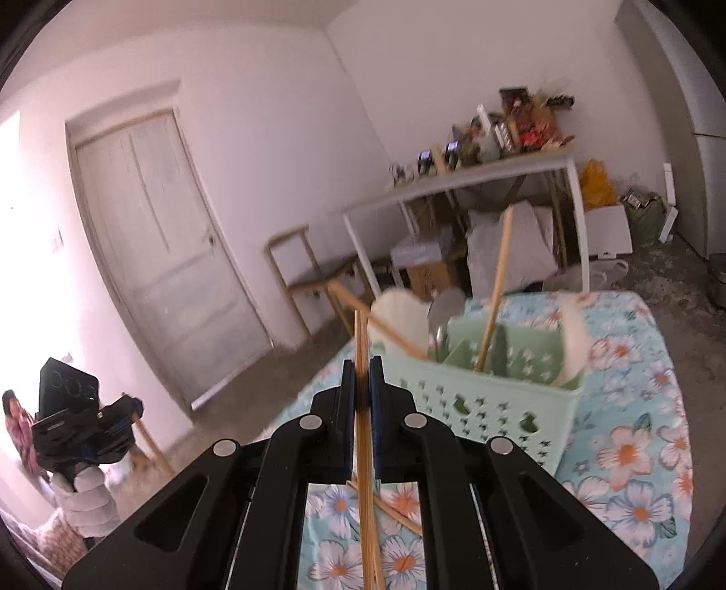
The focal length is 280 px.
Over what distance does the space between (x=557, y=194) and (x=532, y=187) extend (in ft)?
1.08

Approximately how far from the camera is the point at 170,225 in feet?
4.76

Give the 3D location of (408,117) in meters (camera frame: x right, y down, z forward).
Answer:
(0.431, -1.618, 2.075)

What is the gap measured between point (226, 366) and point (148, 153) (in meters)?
1.59

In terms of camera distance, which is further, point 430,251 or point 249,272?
point 249,272

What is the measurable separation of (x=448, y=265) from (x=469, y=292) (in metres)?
0.26

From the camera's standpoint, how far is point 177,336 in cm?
150.8

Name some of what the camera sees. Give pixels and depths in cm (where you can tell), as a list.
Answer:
- pale green perforated basket [477, 400]: 18.4 cm
- flowered tablecloth [635, 454]
- cluttered white shelf table [477, 175]: 87.0 cm

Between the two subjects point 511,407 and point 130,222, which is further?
point 130,222

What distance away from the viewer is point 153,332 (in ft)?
4.58

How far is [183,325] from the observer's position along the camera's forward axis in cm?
154.3

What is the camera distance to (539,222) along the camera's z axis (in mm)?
1257

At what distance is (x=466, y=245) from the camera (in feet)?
4.64

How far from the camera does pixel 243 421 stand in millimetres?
1267

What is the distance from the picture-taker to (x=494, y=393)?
166mm

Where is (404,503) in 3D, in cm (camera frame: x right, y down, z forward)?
(4.3, 19.8, 21.7)

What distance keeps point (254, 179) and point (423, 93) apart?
156.8 centimetres

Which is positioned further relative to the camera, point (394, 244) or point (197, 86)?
point (394, 244)
